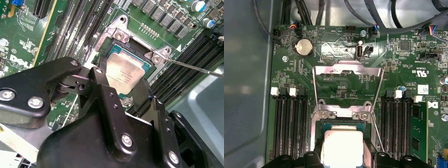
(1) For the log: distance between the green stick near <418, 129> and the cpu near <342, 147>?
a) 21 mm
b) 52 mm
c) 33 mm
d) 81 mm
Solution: d
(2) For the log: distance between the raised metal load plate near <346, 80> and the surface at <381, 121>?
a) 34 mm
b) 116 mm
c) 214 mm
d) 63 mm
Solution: d
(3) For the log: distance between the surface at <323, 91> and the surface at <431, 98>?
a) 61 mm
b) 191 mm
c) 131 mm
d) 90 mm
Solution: c
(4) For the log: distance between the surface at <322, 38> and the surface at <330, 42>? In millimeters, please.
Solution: 12 mm
